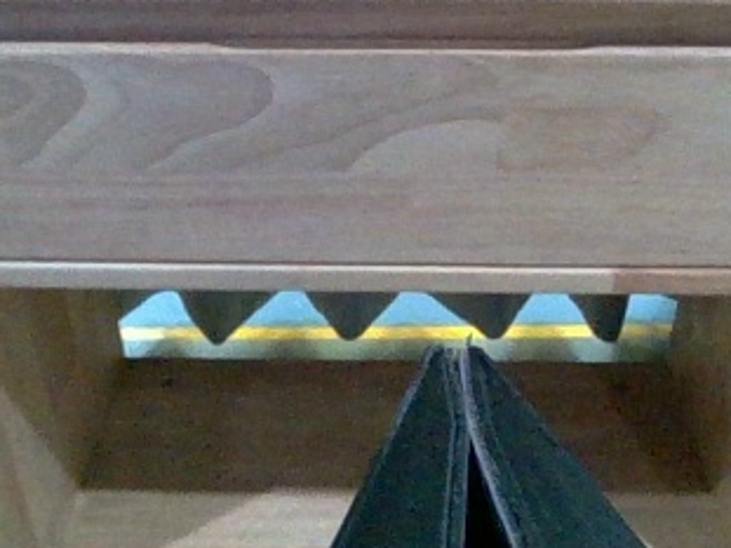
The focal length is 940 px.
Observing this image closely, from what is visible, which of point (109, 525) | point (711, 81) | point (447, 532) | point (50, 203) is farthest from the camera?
point (109, 525)

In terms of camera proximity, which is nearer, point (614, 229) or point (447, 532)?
point (447, 532)

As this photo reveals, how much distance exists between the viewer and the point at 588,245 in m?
0.514

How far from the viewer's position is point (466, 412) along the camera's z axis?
90 millimetres

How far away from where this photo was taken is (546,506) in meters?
0.077

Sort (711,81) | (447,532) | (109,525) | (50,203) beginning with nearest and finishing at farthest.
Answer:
(447,532), (711,81), (50,203), (109,525)

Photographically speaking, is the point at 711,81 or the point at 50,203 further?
the point at 50,203

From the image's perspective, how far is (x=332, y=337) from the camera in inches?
38.45

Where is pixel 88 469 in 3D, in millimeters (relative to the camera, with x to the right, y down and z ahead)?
(-245, 171, 850)

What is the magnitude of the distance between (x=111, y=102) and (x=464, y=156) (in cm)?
18.2

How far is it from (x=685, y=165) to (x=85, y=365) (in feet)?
1.820

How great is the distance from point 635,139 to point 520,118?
2.39 inches

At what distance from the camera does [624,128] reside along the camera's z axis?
0.467 meters

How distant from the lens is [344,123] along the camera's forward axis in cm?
47.2

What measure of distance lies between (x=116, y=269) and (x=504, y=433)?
475 mm

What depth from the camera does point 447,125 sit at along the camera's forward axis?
1.541ft

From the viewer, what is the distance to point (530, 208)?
1.640 feet

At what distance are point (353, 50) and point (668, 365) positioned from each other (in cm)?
58.5

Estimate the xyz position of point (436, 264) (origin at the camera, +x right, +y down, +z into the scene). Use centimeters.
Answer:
(3.9, -0.6, 52.5)

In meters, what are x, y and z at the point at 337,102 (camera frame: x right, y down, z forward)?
(-0.014, -0.086, 0.464)

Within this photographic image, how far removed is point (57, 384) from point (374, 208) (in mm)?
391

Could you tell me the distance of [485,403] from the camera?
0.089 meters

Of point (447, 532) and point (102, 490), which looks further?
point (102, 490)
